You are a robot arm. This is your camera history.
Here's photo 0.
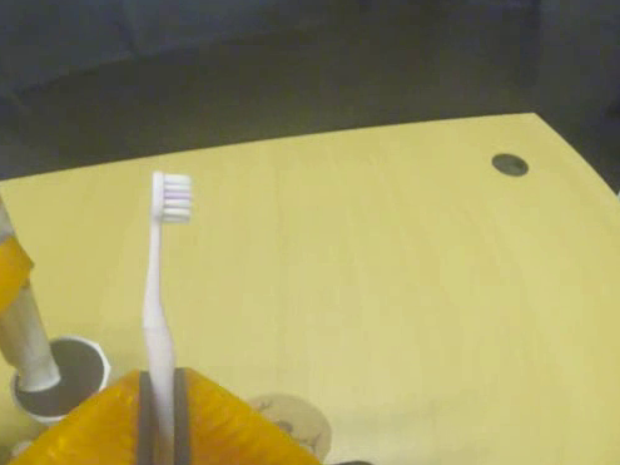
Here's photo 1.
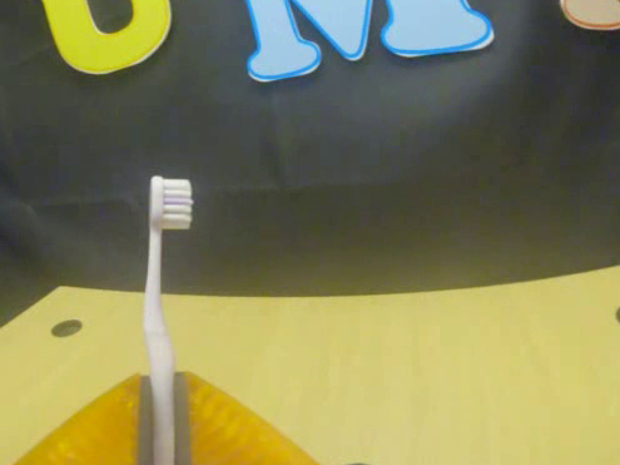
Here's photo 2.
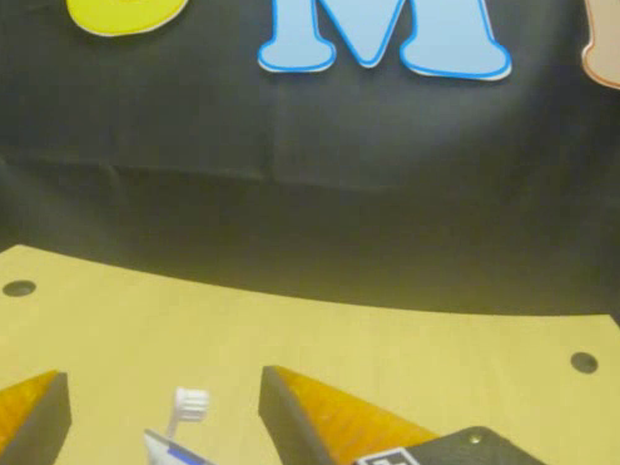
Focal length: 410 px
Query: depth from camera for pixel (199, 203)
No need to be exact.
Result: roughly 25 inches
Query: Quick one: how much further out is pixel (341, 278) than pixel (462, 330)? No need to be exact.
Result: roughly 4 inches
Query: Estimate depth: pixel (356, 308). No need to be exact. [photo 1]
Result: roughly 23 inches
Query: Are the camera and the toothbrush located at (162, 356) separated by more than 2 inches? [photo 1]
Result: yep
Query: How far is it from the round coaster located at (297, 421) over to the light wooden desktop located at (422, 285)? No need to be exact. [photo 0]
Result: roughly 7 inches
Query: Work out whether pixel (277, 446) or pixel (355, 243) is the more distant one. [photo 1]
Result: pixel (355, 243)
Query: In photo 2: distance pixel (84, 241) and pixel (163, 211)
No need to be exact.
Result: roughly 8 inches
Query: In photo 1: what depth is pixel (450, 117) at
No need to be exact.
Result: roughly 20 inches
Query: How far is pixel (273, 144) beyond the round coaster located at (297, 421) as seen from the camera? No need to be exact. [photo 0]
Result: roughly 13 inches
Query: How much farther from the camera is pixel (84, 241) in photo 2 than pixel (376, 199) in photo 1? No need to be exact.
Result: 4 inches
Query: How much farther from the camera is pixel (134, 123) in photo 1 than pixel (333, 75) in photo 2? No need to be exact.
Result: 4 inches
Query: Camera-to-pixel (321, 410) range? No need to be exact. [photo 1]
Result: roughly 15 inches
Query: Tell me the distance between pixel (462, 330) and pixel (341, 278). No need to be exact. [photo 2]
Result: roughly 8 inches
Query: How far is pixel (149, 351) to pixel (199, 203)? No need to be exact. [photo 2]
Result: roughly 12 inches
